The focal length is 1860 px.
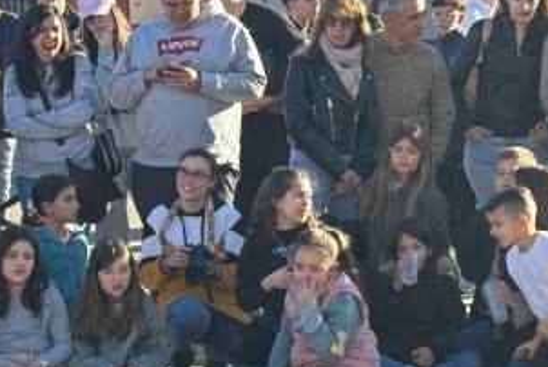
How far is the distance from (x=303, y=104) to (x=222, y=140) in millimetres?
483

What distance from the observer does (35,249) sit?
28.2 ft

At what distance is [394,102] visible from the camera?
386 inches

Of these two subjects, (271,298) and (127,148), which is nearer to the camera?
(271,298)

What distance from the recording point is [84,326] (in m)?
8.53

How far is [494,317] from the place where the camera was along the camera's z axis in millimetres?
8928

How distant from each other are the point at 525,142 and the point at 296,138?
137 centimetres

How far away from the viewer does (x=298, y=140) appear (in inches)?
387

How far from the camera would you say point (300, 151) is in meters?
9.90

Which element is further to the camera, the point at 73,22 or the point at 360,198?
the point at 73,22

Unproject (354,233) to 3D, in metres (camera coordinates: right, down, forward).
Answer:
(0.41, 0.25, 9.49)

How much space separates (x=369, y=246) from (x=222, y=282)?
2.51ft

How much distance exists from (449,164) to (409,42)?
3.06ft

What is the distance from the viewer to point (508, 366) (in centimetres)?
863

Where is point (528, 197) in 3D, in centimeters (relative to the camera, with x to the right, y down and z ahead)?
(117, 6, 862)

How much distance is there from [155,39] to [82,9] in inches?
64.9

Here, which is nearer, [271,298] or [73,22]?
[271,298]

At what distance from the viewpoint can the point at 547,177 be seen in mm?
8911

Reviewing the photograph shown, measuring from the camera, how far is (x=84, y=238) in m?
9.44

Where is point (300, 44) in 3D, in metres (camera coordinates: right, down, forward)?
(0.15, -0.80, 10.72)

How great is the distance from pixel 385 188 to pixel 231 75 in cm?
99
